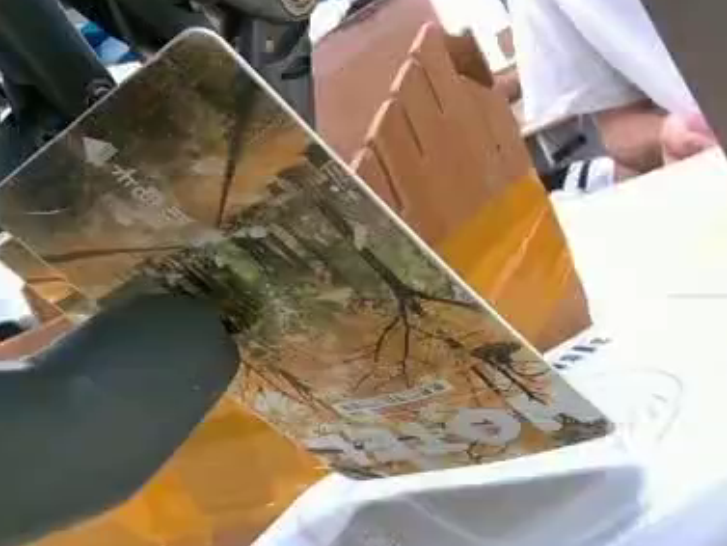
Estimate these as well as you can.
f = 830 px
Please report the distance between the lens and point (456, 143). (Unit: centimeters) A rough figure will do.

27

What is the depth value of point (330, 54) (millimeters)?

339

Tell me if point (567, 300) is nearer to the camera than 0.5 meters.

yep

